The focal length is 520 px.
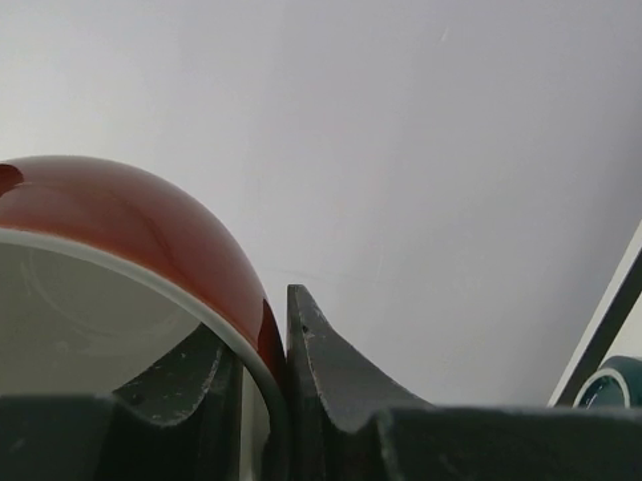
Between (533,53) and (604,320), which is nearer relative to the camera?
(604,320)

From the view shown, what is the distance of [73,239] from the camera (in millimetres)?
85

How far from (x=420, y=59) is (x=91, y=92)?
0.466 metres

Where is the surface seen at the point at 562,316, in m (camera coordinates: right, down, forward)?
(0.297, 0.094, 0.666)

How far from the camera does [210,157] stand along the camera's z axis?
713 mm

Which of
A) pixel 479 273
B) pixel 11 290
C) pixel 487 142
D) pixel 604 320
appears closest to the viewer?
pixel 11 290

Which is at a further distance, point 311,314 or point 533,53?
point 533,53

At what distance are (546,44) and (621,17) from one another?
0.073 m

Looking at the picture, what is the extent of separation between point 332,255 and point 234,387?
0.638 meters

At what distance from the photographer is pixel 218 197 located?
0.729 m

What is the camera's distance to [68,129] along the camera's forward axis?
0.755m

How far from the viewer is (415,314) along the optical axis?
0.713 metres

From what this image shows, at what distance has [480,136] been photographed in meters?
0.624

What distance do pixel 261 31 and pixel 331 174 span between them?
20.3 cm

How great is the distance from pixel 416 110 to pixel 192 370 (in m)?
0.591

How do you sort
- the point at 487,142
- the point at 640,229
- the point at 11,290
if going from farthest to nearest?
1. the point at 487,142
2. the point at 640,229
3. the point at 11,290

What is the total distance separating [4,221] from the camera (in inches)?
3.29

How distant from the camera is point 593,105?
0.586 meters

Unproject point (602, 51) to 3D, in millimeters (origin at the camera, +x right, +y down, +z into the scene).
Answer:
(300, -203, 567)

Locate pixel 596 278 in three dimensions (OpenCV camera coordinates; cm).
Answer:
(32.6, 4.4, 64.2)

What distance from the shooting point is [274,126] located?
2.228 feet

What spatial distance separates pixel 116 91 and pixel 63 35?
0.374 feet

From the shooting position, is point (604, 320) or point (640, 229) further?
point (640, 229)
